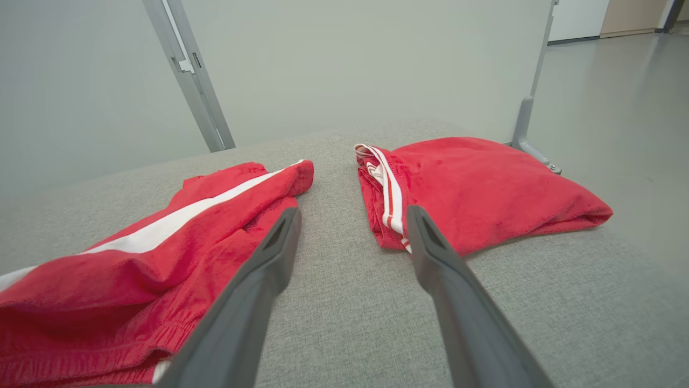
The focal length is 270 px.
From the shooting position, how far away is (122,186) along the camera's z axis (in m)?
0.388

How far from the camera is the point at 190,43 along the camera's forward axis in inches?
24.77

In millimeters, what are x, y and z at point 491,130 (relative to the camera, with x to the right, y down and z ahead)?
(521, -221, 924)

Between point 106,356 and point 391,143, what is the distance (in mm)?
378

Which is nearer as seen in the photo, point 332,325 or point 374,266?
point 332,325

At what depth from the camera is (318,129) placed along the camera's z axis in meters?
0.810

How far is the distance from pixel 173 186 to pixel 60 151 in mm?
644

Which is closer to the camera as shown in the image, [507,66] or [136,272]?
[136,272]

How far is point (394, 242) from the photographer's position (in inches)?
8.80

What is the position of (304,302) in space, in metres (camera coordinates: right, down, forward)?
(-0.029, 0.084, 0.202)

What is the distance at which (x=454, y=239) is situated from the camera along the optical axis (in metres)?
0.208

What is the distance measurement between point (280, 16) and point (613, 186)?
111.2 centimetres

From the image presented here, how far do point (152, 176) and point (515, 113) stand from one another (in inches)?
41.52

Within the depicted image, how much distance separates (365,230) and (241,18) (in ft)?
2.101

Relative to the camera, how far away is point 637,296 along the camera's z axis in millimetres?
185

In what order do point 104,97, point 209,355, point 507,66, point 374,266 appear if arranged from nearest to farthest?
point 209,355 → point 374,266 → point 104,97 → point 507,66

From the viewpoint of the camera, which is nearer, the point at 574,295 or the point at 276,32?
the point at 574,295

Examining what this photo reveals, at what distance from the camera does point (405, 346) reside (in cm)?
17.5

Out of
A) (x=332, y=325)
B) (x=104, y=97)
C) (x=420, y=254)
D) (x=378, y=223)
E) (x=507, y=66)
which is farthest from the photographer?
(x=507, y=66)

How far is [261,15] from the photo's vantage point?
0.625m

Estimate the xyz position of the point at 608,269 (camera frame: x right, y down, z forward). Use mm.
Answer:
(214, 61, 203)

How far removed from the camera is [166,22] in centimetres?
59.2

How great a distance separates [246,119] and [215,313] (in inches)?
30.49
